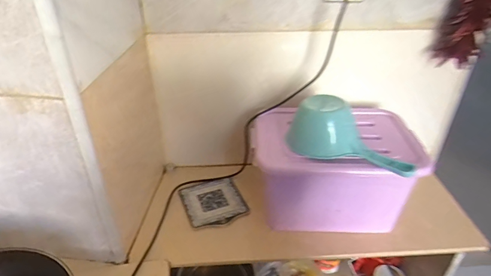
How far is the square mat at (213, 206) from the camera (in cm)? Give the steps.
Opposite edges: (186, 215), (240, 193)
Physical size ≈ 14.9 cm
Size in pixels = √((240 - 186)² + (215 - 193)²) = 58 px
Focal length ≈ 350 px
Distance from the camera = focal length · physical size / size in pixels = 350 · 14.9 / 58 = 89.9 cm
